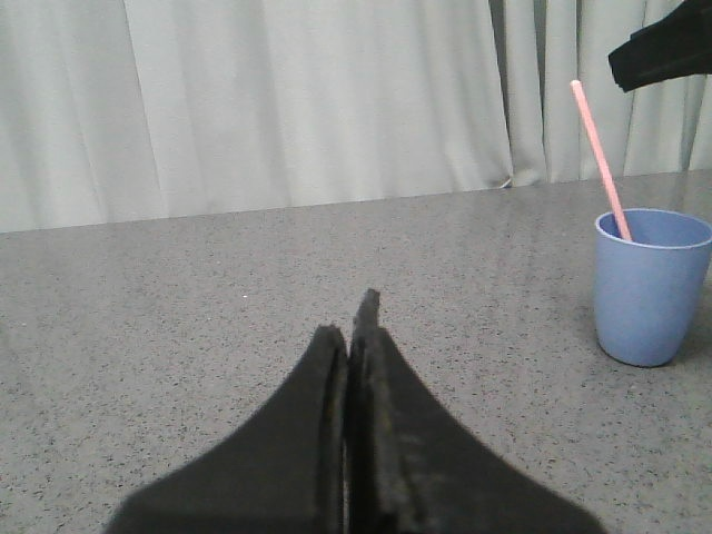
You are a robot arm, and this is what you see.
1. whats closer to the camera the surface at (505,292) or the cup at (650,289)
The cup at (650,289)
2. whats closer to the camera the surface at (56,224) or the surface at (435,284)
The surface at (435,284)
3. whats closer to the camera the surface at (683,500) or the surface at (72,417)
The surface at (683,500)
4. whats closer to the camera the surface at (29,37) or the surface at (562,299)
The surface at (562,299)
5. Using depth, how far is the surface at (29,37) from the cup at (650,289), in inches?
Approximately 30.3 in
